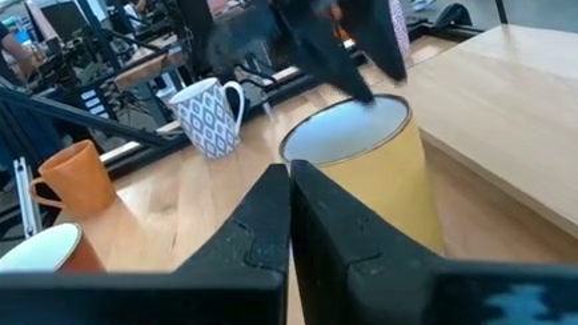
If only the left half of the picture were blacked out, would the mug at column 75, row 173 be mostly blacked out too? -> Yes
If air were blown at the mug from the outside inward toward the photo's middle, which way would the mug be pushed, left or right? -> Right
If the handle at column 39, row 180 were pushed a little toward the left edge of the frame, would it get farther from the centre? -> Yes
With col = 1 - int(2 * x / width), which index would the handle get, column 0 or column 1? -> Column 1
